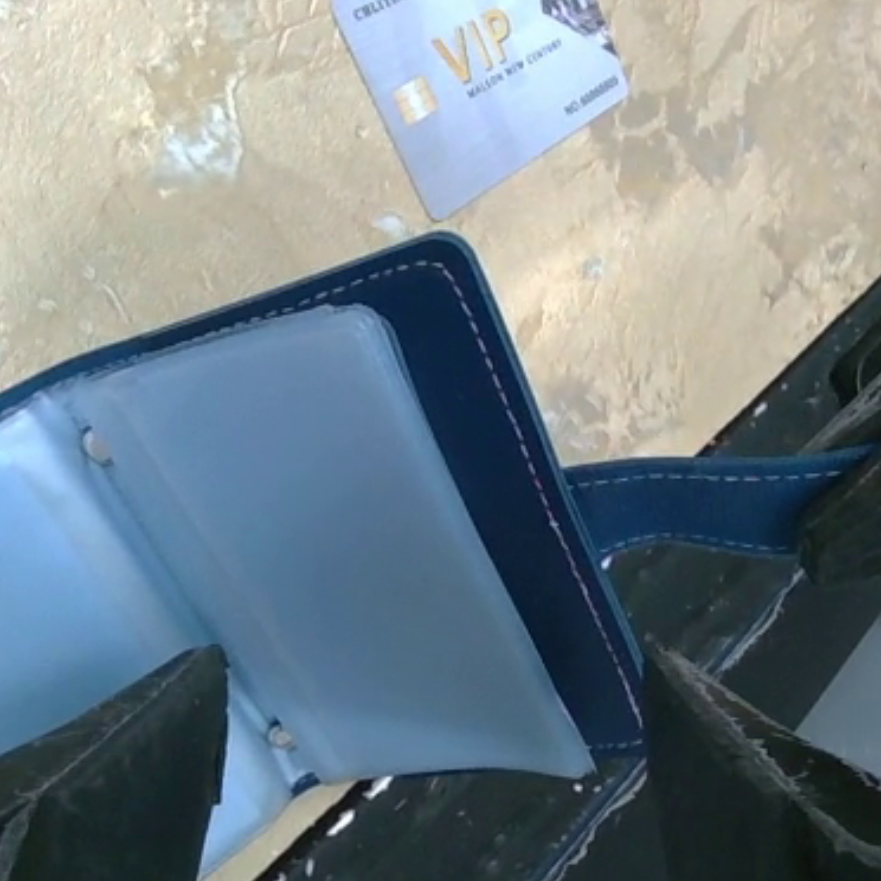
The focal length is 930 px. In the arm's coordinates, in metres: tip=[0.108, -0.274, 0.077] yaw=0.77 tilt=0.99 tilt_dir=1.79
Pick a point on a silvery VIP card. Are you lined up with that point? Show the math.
Silvery VIP card: at (479, 39)
Spot straight below the gripper: (378, 656)
Offset right in the image ~ 0.061 m
Offset up in the image ~ 0.140 m
Image right, in the arm's axes = (cos(yaw), sin(yaw)) = (cos(0.77), sin(0.77)) = (0.718, 0.696)
Image up, in the arm's axes = (-sin(yaw), cos(yaw)) = (-0.696, 0.718)
Move = offset right * image right + offset up * image up = 0.061 * (0.718, 0.696) + 0.140 * (-0.696, 0.718) = (-0.054, 0.143) m
New position = tip + move = (0.108, -0.274) + (-0.054, 0.143) = (0.054, -0.131) m
Length of the move = sqrt((-0.054)**2 + 0.143**2) = 0.153 m
Lined up (within 0.02 m)? 0.153 >= 0.02, so no
